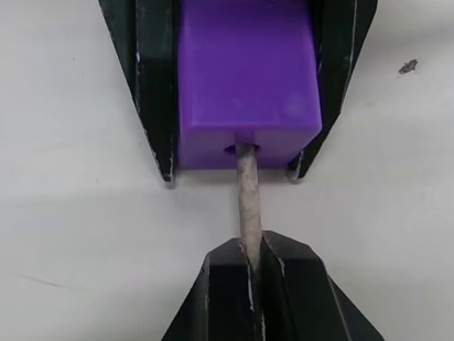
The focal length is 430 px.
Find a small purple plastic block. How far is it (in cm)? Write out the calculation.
Pixel: (248, 82)
Edge pixels: (179, 82), (316, 80)
Apparent size = √((316 − 179)² + (82 − 80)²) = 137 px
Real size ≈ 2.9 cm
Distance = focal length × real size / apparent size = 430 × 2.9 / 137 = 9.1 cm
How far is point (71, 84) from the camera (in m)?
0.114
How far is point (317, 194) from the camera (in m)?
0.111
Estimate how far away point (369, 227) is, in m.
0.109
